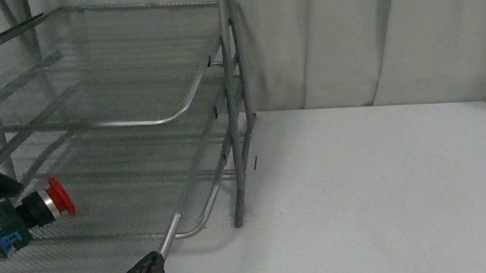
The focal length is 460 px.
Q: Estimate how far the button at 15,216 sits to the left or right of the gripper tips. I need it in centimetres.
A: left by 22.6
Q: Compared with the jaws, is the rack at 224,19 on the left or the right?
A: left
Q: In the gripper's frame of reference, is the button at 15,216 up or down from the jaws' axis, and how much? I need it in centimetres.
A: down by 14.9
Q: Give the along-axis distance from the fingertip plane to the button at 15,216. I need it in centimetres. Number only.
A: 20.2
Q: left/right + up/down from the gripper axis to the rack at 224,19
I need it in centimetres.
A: left by 8.6; down by 5.4
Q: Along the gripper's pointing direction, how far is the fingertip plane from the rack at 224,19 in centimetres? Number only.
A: 42.3
